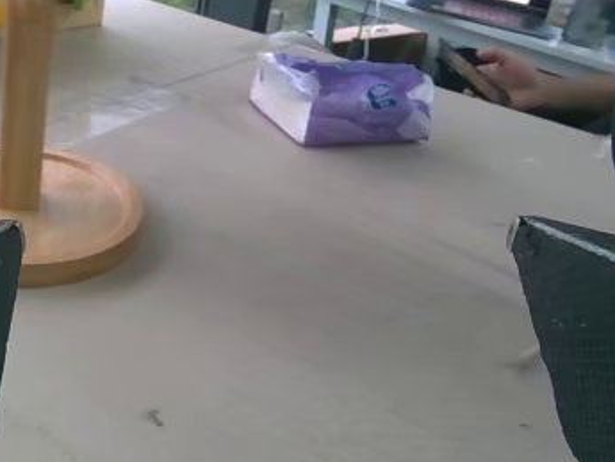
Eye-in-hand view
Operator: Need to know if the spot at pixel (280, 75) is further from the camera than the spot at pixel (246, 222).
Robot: Yes
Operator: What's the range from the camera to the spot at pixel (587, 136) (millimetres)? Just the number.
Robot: 705
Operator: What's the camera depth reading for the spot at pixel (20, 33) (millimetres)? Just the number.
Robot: 272
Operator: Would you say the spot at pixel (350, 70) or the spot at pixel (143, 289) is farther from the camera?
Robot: spot at pixel (350, 70)
